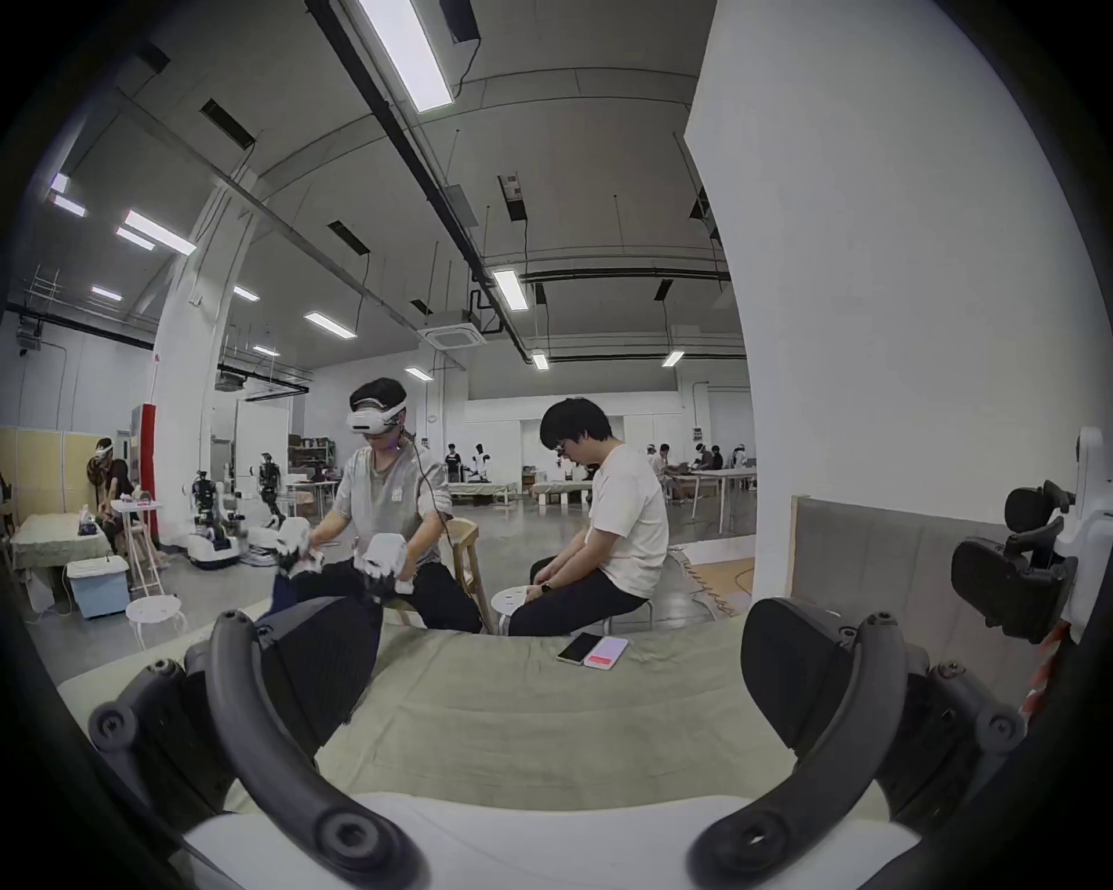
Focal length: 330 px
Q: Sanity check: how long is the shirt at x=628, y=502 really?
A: The estimated length of the shirt at x=628, y=502 is 48.9cm.
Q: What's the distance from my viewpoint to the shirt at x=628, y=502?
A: Measured from the camera, the shirt at x=628, y=502 is 102.6cm away.
